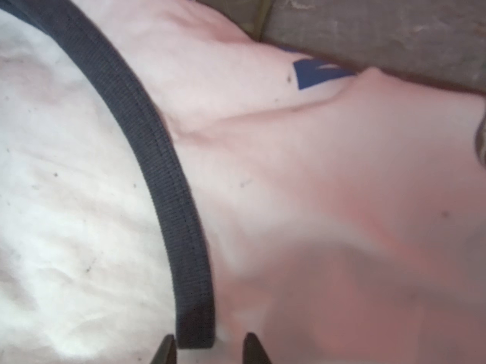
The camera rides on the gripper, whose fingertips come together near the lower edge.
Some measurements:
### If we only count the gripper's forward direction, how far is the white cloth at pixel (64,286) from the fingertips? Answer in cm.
2.4 cm.

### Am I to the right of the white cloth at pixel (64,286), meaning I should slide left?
Yes.

